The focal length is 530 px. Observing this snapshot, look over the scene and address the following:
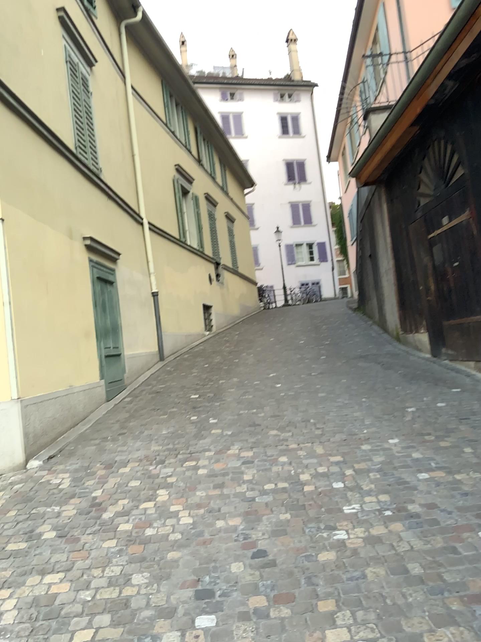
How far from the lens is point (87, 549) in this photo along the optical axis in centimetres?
308

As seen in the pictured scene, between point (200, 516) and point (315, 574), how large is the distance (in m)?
0.98

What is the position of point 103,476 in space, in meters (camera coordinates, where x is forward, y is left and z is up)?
(4.23, 1.10, -1.24)

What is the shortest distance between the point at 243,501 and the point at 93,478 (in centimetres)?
134

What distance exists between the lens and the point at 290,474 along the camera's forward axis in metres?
3.97

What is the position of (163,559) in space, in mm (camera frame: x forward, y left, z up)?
(2902, 426, -1301)

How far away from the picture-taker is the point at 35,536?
10.8ft

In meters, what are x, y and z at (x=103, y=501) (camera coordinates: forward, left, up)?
(3.74, 0.97, -1.27)

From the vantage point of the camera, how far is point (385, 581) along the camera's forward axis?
250 cm

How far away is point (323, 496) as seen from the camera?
3512 millimetres

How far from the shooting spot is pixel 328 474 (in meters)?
3.89

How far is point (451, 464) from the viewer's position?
381 centimetres

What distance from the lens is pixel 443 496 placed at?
10.9 feet

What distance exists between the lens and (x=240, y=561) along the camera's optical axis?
9.20 ft
